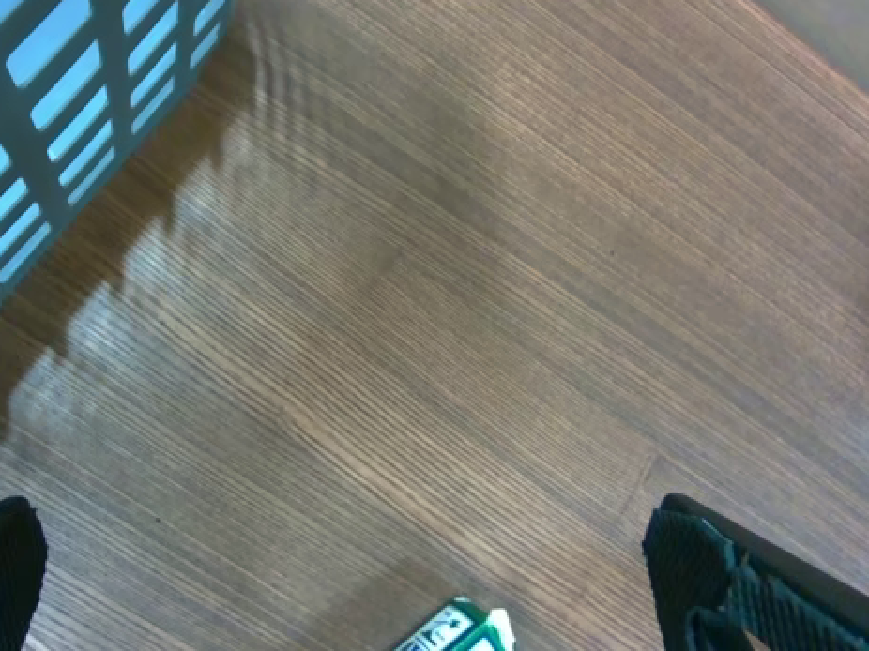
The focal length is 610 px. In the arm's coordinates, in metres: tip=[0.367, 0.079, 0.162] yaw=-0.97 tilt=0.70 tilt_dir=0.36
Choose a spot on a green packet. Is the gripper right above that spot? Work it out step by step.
Green packet: pixel (462, 623)
Spot straight below the gripper: (264, 478)
Error right in the image ≈ 0.081 m
Error up in the image ≈ -0.055 m
Image right, in the arm's axes = (cos(yaw), sin(yaw)) = (cos(-0.97), sin(-0.97)) = (0.565, -0.825)
Image up, in the arm's axes = (-sin(yaw), cos(yaw)) = (0.825, 0.565)
Move = error right × image right + error up × image up = 0.081 × (0.565, -0.825) + (-0.055) × (0.825, 0.565) = (0.000, -0.098) m
New position = tip + move = (0.367, 0.079) + (0.000, -0.098) = (0.367, -0.019) m
Length of the move = √(0.000² + (-0.098)²) = 0.098 m
Lined up (within 0.02 m)? 0.098 ≥ 0.02, so no
